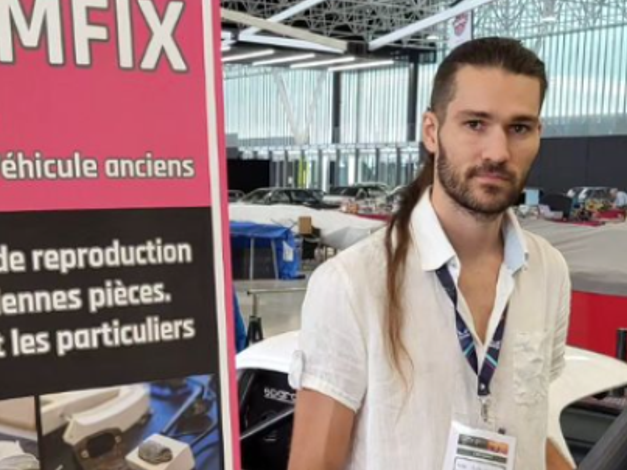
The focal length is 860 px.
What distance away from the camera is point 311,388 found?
154 centimetres

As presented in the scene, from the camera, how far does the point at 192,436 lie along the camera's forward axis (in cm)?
135

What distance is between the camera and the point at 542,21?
3504 centimetres

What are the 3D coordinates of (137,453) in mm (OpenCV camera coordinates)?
(-271, 336, 1290)

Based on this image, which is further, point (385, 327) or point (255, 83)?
point (255, 83)

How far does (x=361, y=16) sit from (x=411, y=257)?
3697 cm

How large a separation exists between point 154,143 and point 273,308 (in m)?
10.5

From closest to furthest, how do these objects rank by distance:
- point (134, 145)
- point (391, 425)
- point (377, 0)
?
point (134, 145)
point (391, 425)
point (377, 0)

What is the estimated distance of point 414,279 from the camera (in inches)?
63.4

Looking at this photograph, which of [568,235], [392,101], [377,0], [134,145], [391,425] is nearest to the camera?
[134,145]

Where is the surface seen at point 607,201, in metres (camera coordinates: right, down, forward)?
(7.94, -0.89, 23.79)

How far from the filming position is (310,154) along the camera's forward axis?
1532 inches

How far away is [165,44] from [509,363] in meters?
0.89

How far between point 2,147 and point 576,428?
2.76 meters

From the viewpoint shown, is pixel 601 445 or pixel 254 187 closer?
pixel 601 445

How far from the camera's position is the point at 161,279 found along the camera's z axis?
1.32m

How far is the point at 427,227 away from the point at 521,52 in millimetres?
369

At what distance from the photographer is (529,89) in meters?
1.62

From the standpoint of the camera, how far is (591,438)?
330 centimetres

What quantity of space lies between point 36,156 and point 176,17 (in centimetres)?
31

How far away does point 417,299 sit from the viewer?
1596mm

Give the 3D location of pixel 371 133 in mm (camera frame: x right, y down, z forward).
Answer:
(2731, -4901, 41864)
